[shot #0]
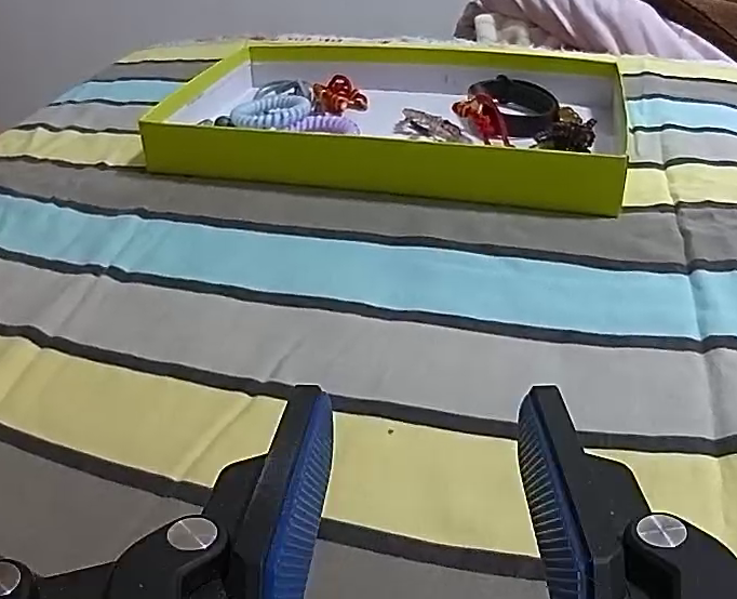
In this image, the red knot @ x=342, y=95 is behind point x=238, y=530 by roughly 13.5 inches.
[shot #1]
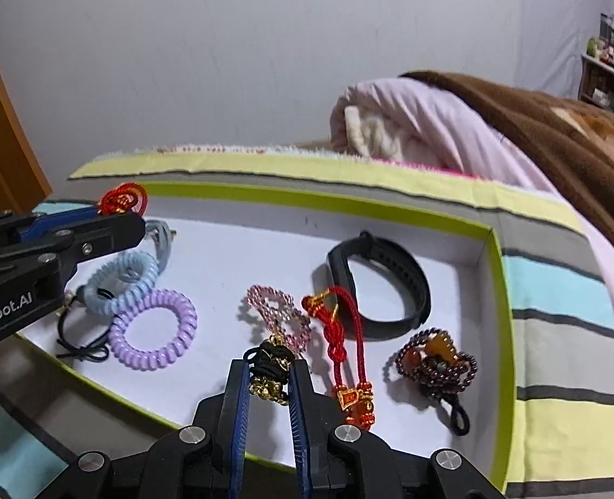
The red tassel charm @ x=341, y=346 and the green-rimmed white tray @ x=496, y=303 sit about 3.4 inches from each other.
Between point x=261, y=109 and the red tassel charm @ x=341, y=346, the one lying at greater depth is point x=261, y=109.
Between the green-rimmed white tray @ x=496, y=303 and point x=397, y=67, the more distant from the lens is point x=397, y=67.
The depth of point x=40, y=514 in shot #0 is 7.9 inches.
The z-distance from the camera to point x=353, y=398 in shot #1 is 5.2 inches.
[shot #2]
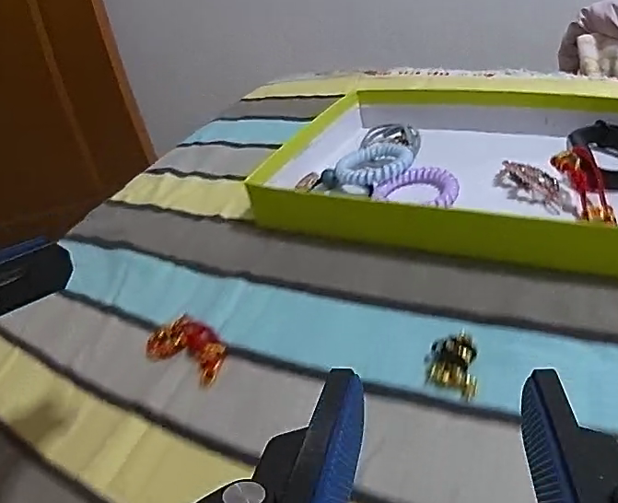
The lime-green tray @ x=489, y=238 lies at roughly 10.9 inches from the camera.
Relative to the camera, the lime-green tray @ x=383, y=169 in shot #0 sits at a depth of 13.4 inches.
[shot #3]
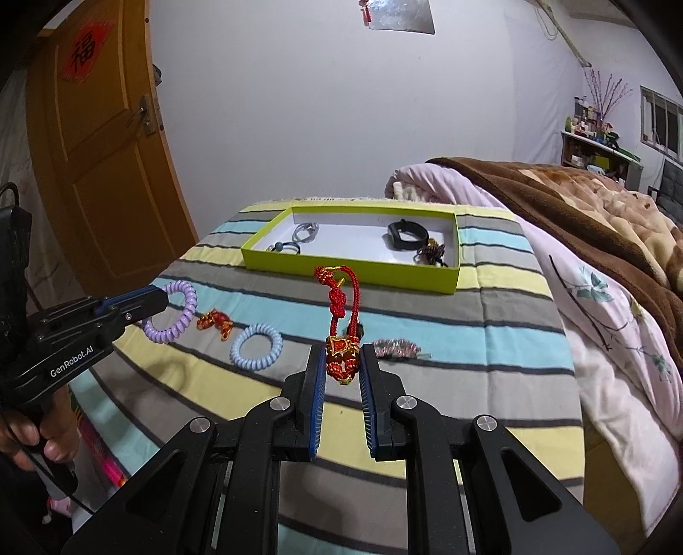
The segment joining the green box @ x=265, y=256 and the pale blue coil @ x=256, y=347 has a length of 5.2 inches.
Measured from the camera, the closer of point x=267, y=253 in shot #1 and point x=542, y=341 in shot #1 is point x=542, y=341 in shot #1.
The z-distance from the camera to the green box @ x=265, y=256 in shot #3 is 13.0 inches.
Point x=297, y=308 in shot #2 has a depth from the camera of 12.0 inches.
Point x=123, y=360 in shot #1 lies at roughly 6.2 inches from the camera.
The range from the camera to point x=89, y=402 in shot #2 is 11.4 inches.
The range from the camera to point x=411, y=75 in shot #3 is 41.2 inches.
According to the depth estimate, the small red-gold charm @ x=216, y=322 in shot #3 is 11.0 inches from the camera.
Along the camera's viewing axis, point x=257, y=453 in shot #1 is 4.9 inches out.
